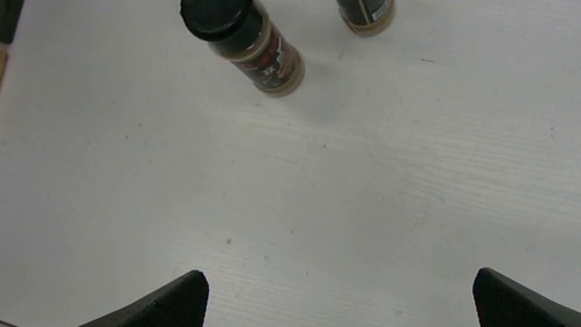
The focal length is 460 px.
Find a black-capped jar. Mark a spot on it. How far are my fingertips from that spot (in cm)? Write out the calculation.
Where the fingertips would meet: at (341, 270), depth ≈ 14.9 cm
Black-capped jar: at (222, 12), depth ≈ 23.6 cm
Forward = object depth - fingertip depth = 23.6 - 14.9 = 8.7 cm
Right of the fingertips ≈ -6.3 cm
Down from the fingertips ≈ -12.4 cm
Distance = sqrt(forward^2 + right^2 + down^2) = sqrt(8.7^2 + (-6.3)^2 + (-12.4)^2) = 16.4 cm
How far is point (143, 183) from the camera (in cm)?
35.9
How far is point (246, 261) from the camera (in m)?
0.338
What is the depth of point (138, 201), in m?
0.360
